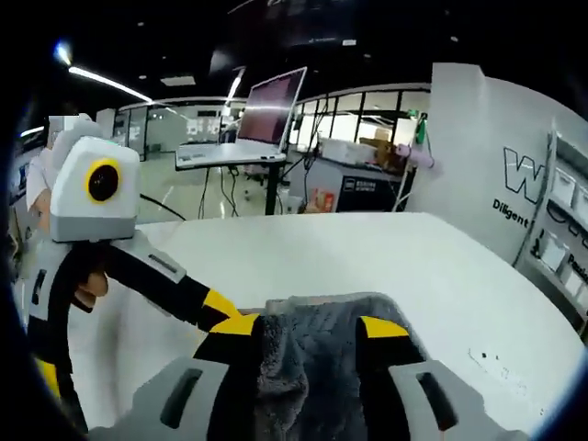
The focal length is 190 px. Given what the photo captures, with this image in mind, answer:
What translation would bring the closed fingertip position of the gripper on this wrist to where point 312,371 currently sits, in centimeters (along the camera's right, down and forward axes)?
(-0.4, 6.8, 1.0)

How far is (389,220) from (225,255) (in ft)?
1.542

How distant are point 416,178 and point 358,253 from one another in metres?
2.349

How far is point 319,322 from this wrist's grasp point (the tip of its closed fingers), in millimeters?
49

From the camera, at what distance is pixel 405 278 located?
0.301 m

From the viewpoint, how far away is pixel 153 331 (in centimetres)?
13.9

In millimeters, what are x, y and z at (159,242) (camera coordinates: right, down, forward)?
(-261, 21, 279)

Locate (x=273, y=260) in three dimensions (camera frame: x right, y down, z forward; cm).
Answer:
(-4.9, 4.7, 29.9)

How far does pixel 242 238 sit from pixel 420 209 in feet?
8.101

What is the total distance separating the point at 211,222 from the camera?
0.375 m

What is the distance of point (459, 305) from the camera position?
24.1 cm

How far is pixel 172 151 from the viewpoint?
463.9 cm

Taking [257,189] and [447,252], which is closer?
[447,252]

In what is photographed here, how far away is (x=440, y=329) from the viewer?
198mm

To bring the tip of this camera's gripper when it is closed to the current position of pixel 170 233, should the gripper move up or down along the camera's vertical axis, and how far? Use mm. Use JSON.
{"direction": "up", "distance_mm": 49}

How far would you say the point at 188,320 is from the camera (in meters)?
0.112

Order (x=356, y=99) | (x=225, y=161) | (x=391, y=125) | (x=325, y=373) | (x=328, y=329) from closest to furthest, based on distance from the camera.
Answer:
(x=325, y=373) < (x=328, y=329) < (x=225, y=161) < (x=391, y=125) < (x=356, y=99)

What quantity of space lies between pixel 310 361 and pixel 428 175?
255.5 cm

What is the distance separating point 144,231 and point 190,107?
6.401 meters

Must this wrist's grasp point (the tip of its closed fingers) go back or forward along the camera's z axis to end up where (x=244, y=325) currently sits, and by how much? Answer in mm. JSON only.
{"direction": "back", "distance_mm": 32}

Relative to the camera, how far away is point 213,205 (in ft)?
8.049

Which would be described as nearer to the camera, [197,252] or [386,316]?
[386,316]

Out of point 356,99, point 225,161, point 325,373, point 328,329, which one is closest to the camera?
point 325,373

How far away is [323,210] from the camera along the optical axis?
2203mm

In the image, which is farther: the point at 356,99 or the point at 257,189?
the point at 356,99

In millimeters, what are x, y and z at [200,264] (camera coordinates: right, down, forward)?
(-154, 50, 257)

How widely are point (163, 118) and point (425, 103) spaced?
674.2 cm
